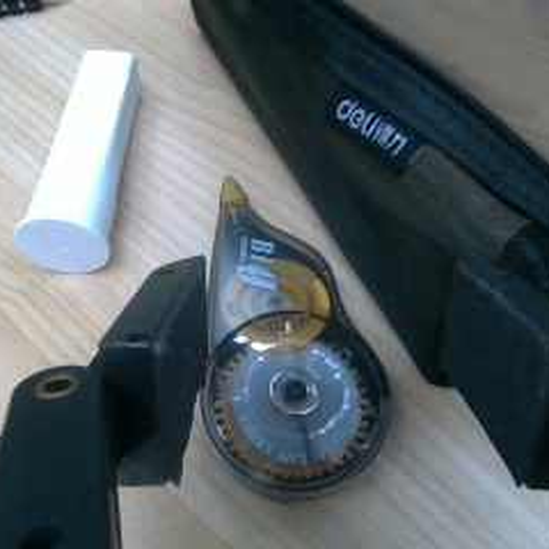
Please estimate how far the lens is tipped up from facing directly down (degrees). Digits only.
33

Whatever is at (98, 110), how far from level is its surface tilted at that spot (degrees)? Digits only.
5

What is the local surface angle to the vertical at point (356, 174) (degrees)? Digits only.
5

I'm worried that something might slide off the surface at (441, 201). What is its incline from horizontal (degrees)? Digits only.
78

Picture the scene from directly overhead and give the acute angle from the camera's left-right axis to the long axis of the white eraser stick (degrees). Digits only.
89

